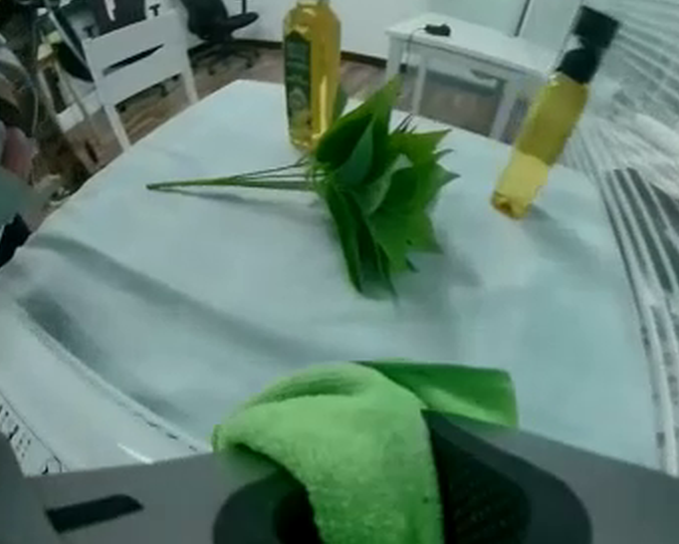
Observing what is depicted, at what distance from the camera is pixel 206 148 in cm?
34.5

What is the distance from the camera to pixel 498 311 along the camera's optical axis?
0.212 meters

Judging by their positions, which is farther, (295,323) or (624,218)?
(624,218)

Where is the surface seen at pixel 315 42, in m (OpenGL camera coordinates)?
(-0.031, 0.212, -0.245)

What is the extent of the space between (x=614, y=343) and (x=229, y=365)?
30.2 centimetres

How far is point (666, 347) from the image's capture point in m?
0.159

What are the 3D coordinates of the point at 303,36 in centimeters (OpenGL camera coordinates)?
(-4.3, 21.7, -24.4)

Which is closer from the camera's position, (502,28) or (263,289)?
(263,289)

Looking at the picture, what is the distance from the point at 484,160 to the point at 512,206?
4.11 inches

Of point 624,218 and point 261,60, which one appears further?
point 261,60

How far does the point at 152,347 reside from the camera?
20.1 cm

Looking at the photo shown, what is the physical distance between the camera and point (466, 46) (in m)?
0.922

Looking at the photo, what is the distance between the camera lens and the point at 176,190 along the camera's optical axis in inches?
11.71

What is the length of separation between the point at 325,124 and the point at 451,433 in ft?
1.062

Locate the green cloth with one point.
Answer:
(363, 493)

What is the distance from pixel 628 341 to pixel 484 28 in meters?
1.899

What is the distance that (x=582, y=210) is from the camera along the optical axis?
0.291 metres

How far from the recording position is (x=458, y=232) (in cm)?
26.4
